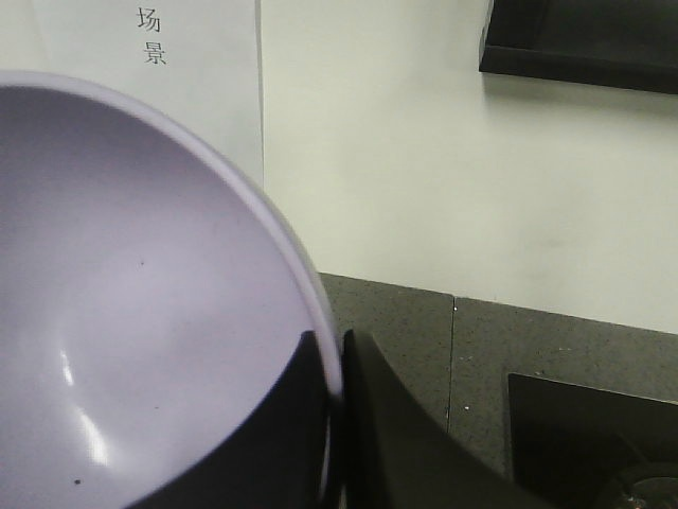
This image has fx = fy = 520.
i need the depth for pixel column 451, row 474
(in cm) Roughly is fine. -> 7 cm
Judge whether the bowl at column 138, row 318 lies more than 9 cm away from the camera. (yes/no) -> Yes
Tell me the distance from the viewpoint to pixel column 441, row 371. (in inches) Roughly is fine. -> 23 in
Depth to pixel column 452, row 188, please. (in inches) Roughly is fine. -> 22 in
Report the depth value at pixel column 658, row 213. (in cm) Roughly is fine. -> 53 cm
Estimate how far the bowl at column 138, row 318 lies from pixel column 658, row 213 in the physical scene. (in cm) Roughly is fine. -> 54 cm
